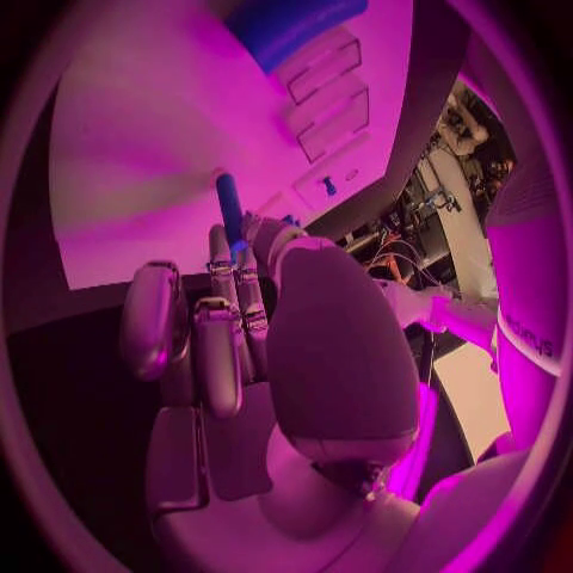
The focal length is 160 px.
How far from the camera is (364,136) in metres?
0.147

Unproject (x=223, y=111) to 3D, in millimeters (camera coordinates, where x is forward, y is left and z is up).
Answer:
(79, 39, 93)

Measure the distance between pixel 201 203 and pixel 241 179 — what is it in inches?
1.79

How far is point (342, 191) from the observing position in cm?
25.8

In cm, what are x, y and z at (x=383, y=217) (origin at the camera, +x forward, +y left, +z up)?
(63.5, -46.7, 25.0)

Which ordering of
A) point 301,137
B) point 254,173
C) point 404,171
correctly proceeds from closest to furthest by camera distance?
1. point 301,137
2. point 254,173
3. point 404,171

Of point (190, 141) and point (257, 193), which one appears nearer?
point (190, 141)

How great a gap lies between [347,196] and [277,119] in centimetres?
23.7

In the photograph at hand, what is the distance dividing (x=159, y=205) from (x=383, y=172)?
1.224 ft

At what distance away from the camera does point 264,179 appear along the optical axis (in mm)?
160

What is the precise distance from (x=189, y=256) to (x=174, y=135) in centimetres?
16.7

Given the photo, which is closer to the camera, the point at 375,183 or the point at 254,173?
the point at 254,173

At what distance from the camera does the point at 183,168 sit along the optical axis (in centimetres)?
9.9

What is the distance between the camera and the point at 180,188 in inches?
4.45

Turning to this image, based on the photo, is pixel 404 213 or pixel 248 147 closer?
pixel 248 147

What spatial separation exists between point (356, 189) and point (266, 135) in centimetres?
23.6

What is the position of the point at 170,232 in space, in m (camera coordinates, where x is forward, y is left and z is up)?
(0.150, 0.126, 0.048)

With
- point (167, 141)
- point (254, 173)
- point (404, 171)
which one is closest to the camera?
point (167, 141)

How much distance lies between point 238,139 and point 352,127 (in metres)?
0.102

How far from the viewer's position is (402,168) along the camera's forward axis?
273 mm

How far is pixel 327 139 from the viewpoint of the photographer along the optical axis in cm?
11.9

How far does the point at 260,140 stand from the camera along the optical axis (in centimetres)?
11.5

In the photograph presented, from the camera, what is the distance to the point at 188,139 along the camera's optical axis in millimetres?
81
